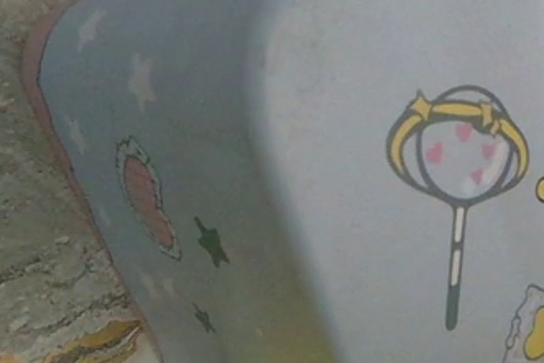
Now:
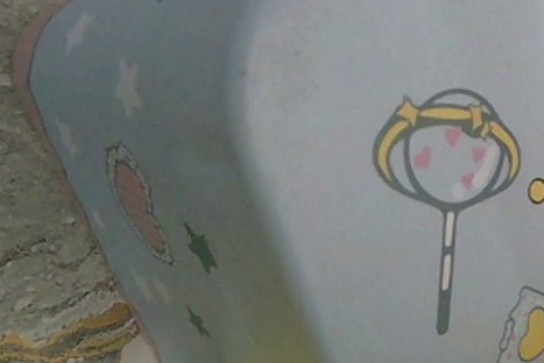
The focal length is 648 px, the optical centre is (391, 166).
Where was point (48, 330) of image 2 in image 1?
[43, 350]
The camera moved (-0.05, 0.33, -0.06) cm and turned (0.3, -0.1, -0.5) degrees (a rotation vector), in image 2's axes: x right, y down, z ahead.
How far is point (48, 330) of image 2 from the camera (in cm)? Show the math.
Same point in image 1: (43, 350)
Lens distortion: small
Corrected for the turn = (43, 350) rotated by (-0.3, 0.1, 0.5) degrees = (42, 350)
Disparity in y = 350 - 330 = 20 px
Pixels from centre = 350 - 166 = 184 px
Depth = (focal length * move down - pixels from centre * move ahead) / disparity = (648 * 0.33 - 184 * (-0.06)) / 20 = (213.84 - (-11.04)) / 20 = 224.88 / 20 = 11.2 cm
